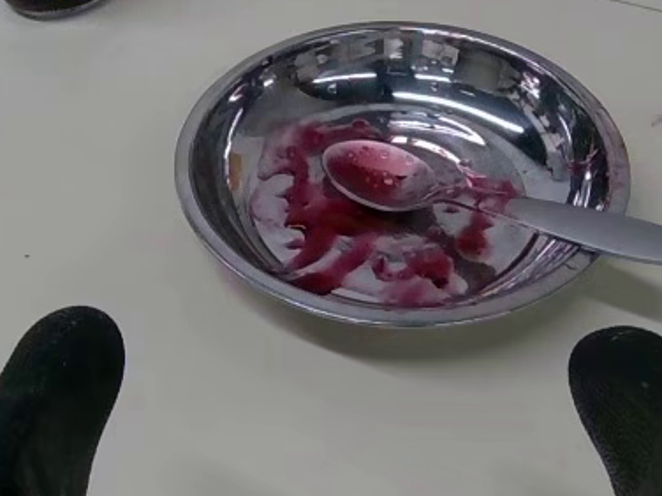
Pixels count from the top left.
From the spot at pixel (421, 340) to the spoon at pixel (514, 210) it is 4.9 cm.
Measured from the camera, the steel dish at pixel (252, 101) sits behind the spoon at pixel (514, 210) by 4.2 cm.
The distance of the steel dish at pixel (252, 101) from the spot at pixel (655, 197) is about 14.3 cm.
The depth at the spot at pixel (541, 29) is 31.2 cm.
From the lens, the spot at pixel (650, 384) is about 8.5 cm away.
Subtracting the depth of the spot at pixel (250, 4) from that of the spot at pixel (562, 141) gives -9.2 cm.
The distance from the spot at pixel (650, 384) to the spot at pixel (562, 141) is 16.6 cm.
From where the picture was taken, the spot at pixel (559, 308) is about 21.0 cm away.
